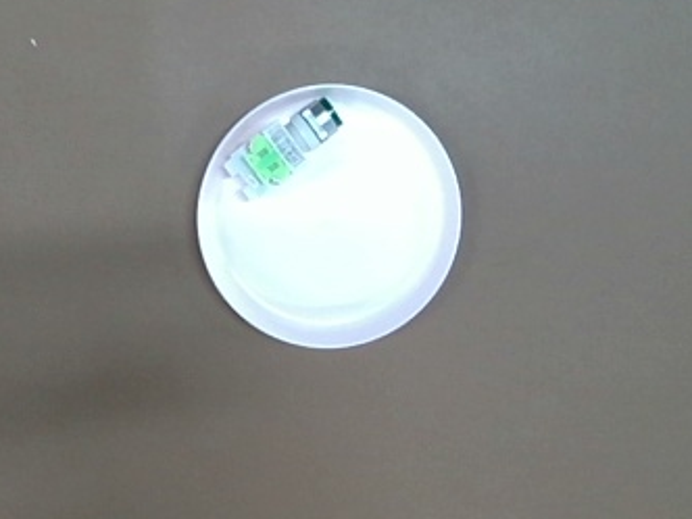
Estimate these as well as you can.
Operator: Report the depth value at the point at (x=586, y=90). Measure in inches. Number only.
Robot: 23.2
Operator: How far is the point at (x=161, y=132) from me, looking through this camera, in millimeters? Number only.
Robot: 564
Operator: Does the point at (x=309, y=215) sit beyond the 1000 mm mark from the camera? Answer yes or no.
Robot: no
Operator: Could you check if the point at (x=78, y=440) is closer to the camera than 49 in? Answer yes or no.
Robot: yes
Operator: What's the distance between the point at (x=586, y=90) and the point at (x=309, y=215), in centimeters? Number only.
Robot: 21.1
